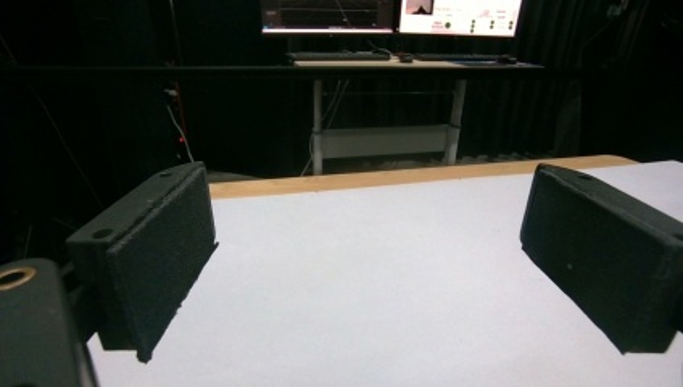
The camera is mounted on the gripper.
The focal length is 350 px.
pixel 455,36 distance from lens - 174.9 centimetres
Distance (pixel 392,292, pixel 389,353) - 5.9 centimetres
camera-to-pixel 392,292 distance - 27.3 centimetres
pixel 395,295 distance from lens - 26.9 centimetres
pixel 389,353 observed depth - 22.0 centimetres
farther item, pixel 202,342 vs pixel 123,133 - pixel 123,133
